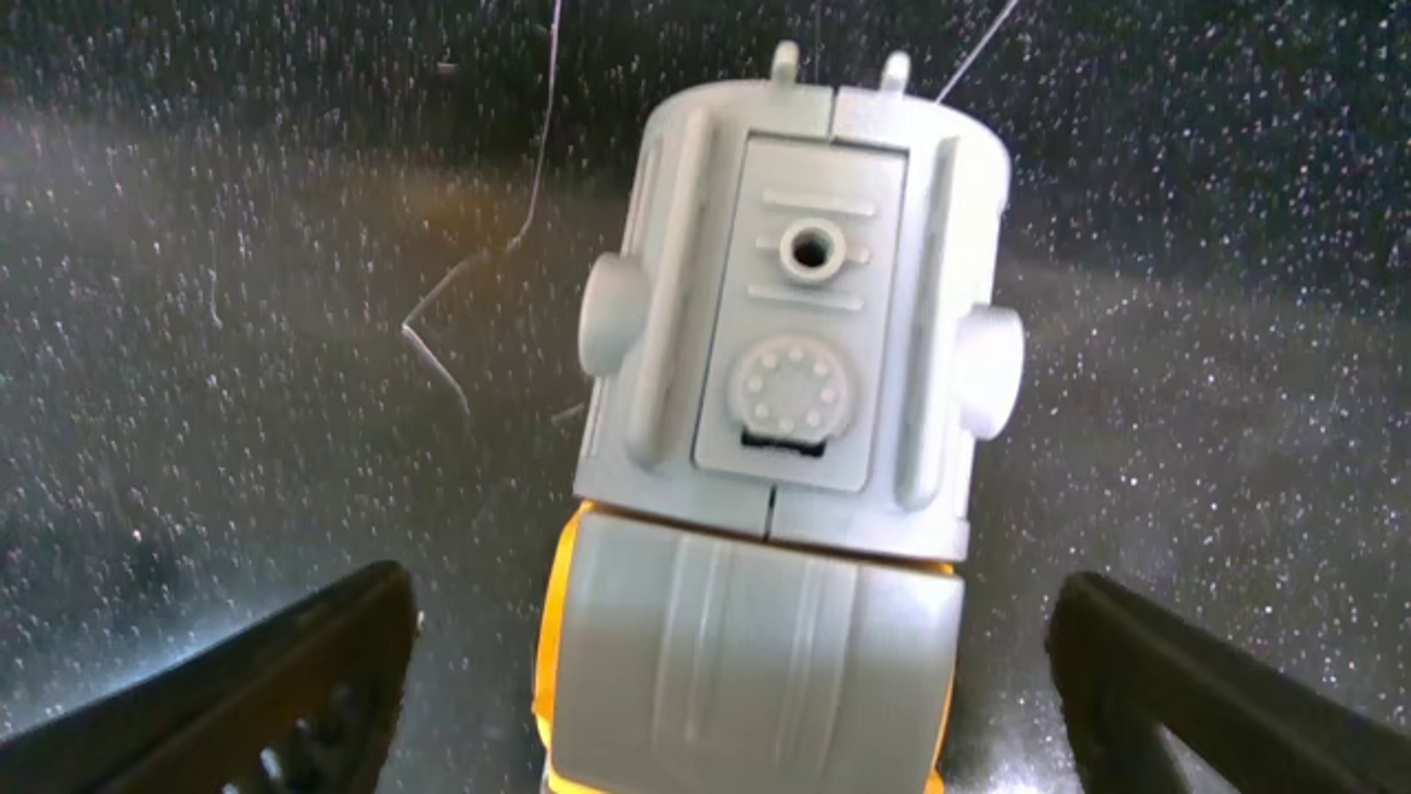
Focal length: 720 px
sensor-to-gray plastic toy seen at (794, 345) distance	7 cm.
